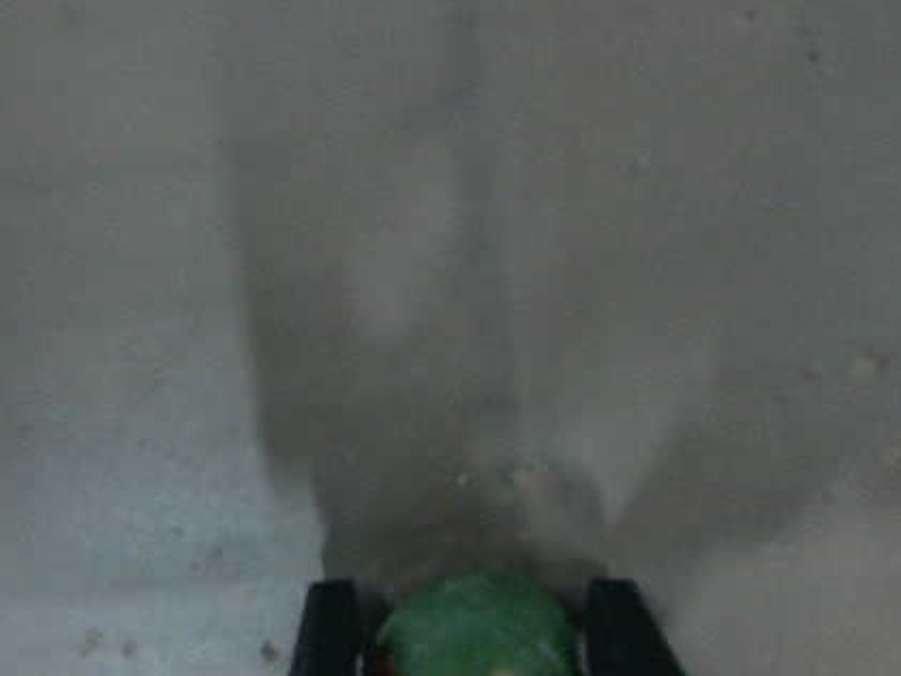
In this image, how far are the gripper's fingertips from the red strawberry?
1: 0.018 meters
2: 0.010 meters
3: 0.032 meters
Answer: 3
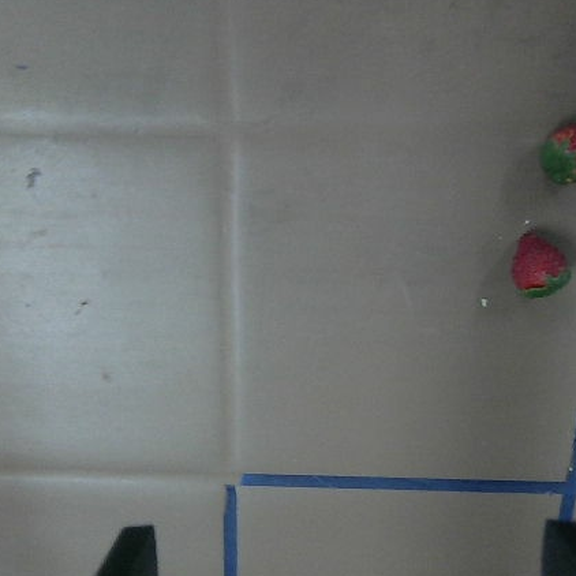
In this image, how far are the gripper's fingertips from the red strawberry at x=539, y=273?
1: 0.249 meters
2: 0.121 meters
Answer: 1
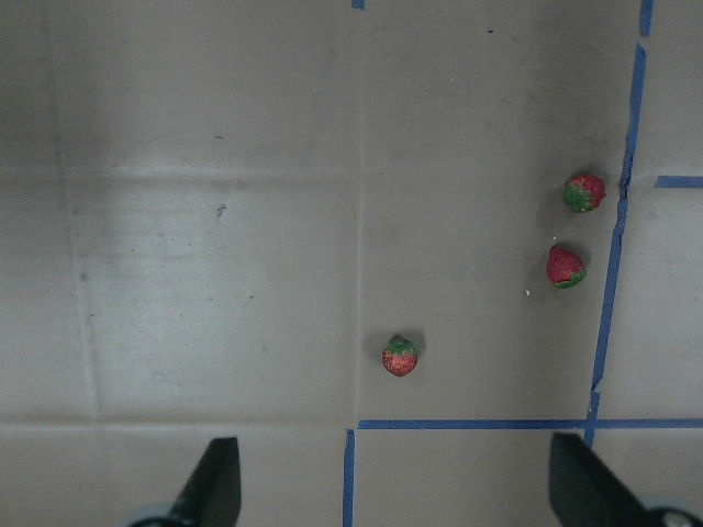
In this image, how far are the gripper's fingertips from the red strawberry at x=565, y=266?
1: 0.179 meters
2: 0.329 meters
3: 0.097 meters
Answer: 2
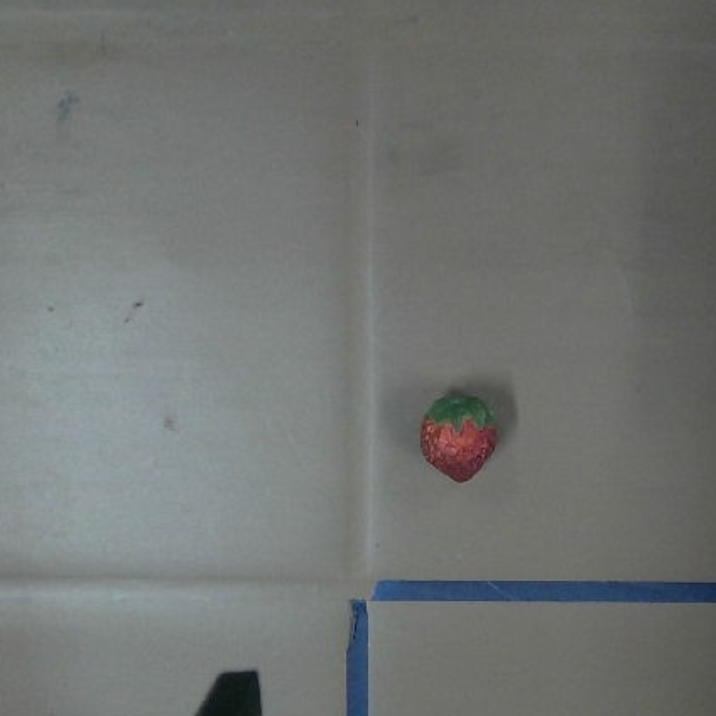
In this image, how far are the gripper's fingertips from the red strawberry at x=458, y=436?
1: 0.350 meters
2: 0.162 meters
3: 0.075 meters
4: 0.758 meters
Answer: 2
